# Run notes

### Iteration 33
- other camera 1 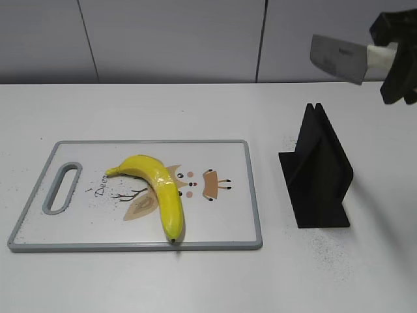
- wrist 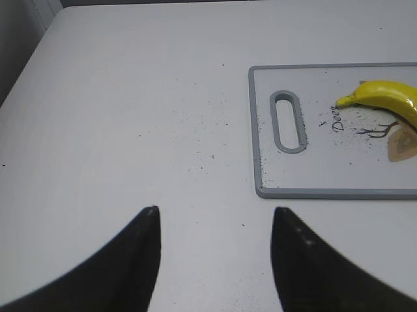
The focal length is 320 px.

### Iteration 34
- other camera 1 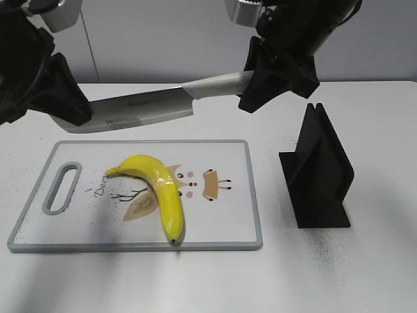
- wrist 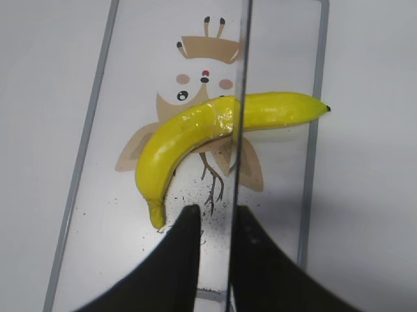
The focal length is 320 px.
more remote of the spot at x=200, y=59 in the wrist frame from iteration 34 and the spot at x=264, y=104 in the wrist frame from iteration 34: the spot at x=200, y=59 in the wrist frame from iteration 34
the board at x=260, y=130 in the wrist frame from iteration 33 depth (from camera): 42 cm
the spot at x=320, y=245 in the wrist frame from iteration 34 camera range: 29 cm
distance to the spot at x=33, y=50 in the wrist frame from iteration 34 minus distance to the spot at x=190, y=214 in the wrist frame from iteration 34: 22 cm
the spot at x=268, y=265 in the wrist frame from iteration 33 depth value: 32 cm
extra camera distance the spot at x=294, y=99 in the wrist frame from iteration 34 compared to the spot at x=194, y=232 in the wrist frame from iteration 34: 18 cm
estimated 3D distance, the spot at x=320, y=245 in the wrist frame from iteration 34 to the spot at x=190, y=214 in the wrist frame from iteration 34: 22 cm
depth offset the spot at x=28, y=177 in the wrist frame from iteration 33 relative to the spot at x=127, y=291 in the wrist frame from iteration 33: 32 cm
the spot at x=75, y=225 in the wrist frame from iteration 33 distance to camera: 36 cm
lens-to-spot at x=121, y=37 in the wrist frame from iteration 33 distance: 57 cm
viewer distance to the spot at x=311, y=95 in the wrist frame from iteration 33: 46 cm
